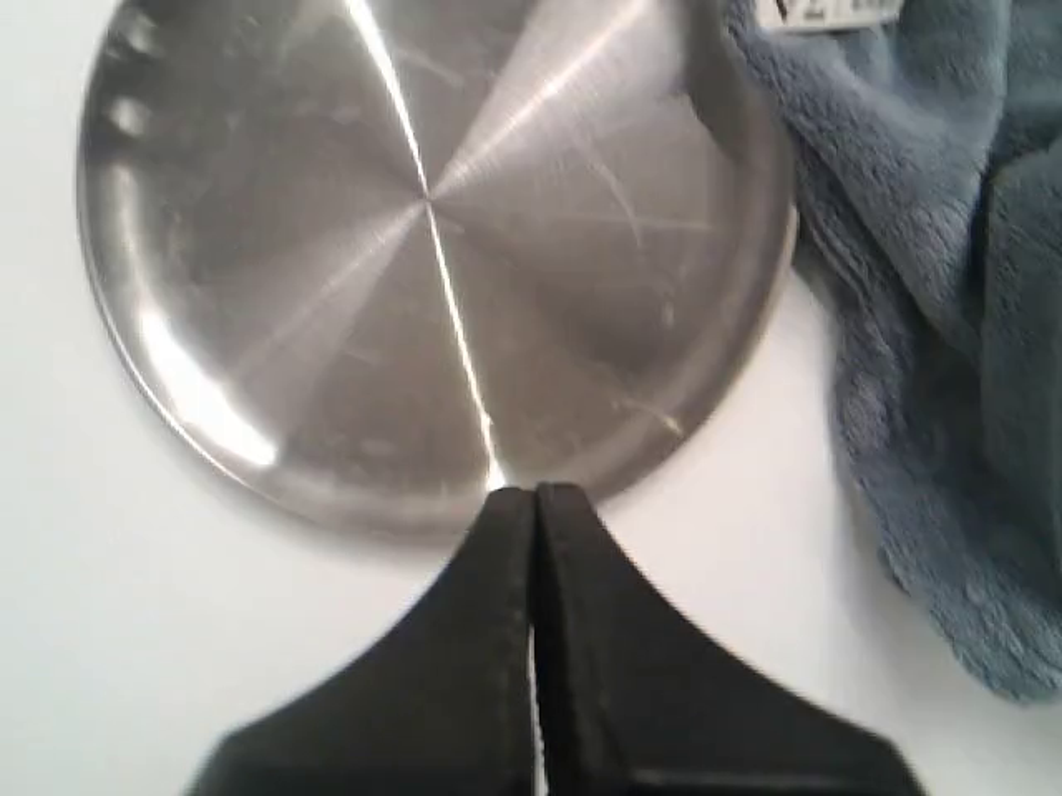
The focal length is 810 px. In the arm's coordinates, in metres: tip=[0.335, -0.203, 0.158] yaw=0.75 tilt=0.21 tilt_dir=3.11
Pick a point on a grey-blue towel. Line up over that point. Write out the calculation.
Grey-blue towel: pixel (923, 120)
Where the gripper would land: (609, 346)
Error right in the image ≈ 0.090 m
Error up in the image ≈ 0.075 m
Image right, in the arm's axes = (cos(yaw), sin(yaw)) = (cos(0.75), sin(0.75)) = (0.732, 0.682)
Image up, in the arm's axes = (-sin(yaw), cos(yaw)) = (-0.682, 0.732)
Move = error right × image right + error up × image up = 0.090 × (0.732, 0.682) + 0.075 × (-0.682, 0.732) = (0.015, 0.116) m
Goal = tip + move = (0.335, -0.203) + (0.015, 0.116) = (0.350, -0.087) m
Length of the move = √(0.015² + 0.116²) = 0.117 m
Lined up already (within 0.02 m)? 0.117 ≥ 0.02, so no
